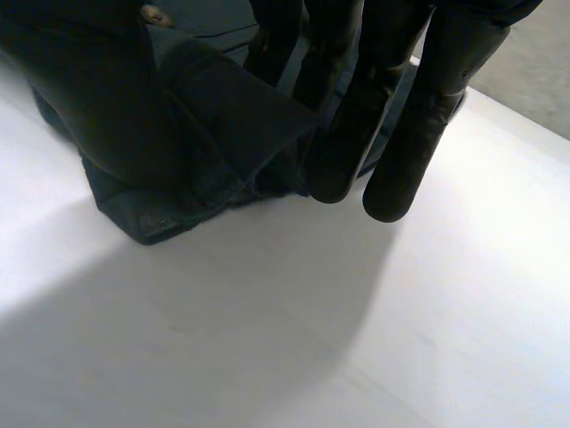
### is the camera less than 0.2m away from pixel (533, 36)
no

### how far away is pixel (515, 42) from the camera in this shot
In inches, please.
18.9in

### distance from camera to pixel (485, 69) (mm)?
507mm

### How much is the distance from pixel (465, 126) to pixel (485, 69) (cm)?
20.0cm

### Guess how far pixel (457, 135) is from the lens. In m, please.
0.350m

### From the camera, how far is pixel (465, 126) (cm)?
37.2cm

